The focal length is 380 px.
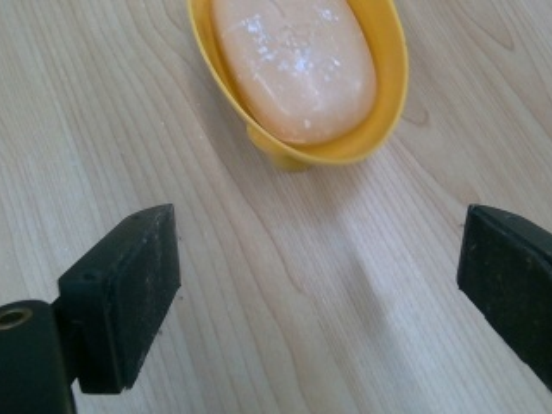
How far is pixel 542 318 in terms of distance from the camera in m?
0.069

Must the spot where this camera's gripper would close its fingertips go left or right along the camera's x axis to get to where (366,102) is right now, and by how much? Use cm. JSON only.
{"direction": "right", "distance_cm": 2.3}

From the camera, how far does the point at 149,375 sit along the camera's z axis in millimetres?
171

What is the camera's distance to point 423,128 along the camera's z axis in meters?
0.187

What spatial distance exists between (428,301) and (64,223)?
0.589ft

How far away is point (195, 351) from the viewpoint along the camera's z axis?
0.172 metres

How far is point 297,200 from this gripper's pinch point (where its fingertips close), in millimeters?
73

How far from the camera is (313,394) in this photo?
16.5 centimetres

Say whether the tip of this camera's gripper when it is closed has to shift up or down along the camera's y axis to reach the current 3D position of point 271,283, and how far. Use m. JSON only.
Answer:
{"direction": "down", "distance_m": 0.030}

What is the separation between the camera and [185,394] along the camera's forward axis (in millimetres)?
168

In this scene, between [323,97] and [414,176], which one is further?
[414,176]

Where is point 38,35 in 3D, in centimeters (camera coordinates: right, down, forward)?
(-13.3, -9.7, 21.5)

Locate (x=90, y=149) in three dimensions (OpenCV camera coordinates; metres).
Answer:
(-0.096, -0.030, 0.197)

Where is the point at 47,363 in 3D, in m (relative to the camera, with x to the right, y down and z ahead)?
(-0.033, 0.022, 0.054)

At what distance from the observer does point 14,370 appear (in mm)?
53

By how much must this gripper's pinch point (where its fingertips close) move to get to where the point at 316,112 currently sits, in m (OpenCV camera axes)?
(0.003, -0.042, 0.031)

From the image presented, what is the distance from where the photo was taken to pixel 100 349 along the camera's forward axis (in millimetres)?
68

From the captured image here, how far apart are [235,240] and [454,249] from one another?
0.341 feet

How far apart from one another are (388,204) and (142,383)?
0.141 m

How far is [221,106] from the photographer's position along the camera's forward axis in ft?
0.648

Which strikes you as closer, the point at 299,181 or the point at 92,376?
the point at 92,376

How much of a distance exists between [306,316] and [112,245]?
0.114m

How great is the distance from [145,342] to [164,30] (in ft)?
0.604

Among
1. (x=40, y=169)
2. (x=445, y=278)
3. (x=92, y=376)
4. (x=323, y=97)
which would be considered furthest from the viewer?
(x=40, y=169)

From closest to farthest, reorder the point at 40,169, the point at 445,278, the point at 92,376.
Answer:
the point at 92,376 < the point at 445,278 < the point at 40,169

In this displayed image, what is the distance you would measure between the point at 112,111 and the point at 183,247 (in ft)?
0.274

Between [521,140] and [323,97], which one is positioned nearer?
[323,97]
